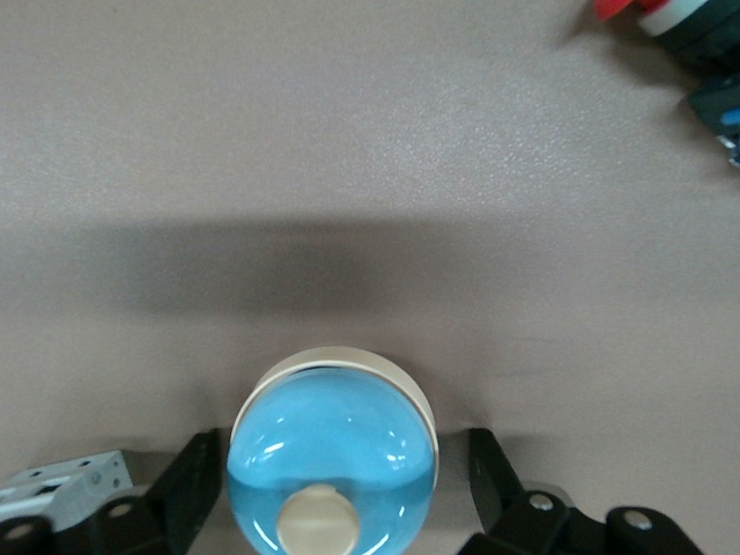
1. Is the point at (243, 487) nearer the camera than the point at (232, 275), or is it the reverse?
The point at (243, 487).
2. the camera and the point at (118, 235) more than 30cm apart? True or false?
False.
3. The point at (535, 260) is how far from the camera (centimeters)?
Around 13.4cm.
